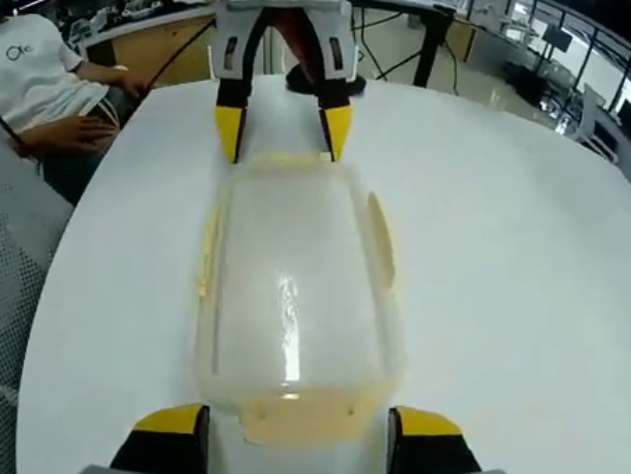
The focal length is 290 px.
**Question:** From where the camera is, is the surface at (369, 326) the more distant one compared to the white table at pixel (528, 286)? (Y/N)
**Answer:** N

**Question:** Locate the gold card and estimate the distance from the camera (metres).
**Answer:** I don't see the gold card anywhere in the frame.

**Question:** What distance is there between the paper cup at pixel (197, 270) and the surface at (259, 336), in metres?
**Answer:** I don't see the paper cup anywhere in the frame.

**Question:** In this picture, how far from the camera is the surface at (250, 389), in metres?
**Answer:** 0.133 metres

